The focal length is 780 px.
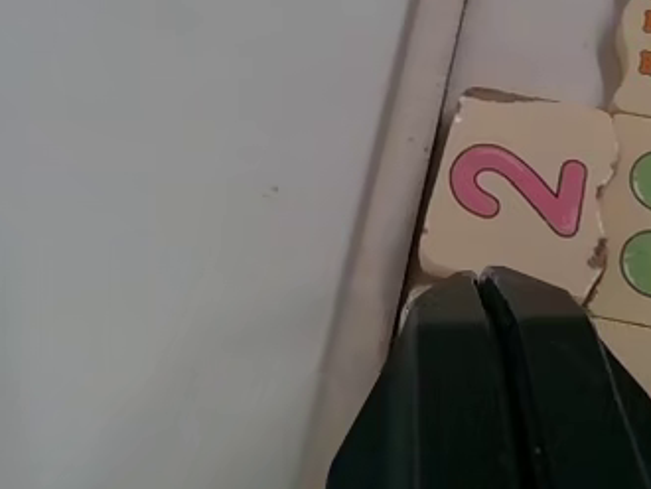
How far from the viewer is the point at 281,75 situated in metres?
0.138

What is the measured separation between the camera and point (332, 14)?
141 millimetres

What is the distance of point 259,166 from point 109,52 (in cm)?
3.6

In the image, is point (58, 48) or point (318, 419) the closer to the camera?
point (318, 419)

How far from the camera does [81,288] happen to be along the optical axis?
0.130 metres

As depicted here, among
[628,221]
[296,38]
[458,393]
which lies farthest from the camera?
[296,38]

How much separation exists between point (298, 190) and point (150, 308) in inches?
1.19

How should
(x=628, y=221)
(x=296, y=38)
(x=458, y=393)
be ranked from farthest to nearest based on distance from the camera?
1. (x=296, y=38)
2. (x=628, y=221)
3. (x=458, y=393)

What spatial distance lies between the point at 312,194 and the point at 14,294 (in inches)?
1.98

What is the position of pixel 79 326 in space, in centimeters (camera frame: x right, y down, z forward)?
(-3.8, 1.3, 12.8)

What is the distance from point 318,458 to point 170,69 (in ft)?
0.236

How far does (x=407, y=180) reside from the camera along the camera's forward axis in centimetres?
12.8

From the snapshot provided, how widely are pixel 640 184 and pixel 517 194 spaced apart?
20 millimetres

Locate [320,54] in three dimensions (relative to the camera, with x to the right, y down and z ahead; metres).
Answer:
(-0.001, -0.034, 0.138)

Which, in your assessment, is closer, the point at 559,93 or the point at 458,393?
the point at 458,393

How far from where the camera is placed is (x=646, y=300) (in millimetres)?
114

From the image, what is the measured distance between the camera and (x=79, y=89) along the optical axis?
0.465 ft

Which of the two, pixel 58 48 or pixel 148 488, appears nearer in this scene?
pixel 148 488

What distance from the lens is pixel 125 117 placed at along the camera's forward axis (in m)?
0.139

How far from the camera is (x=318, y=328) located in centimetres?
12.3

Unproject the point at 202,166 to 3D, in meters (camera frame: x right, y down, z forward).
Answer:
(-0.021, -0.013, 0.134)

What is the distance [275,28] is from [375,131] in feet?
0.091

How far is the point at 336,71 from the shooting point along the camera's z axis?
137 mm
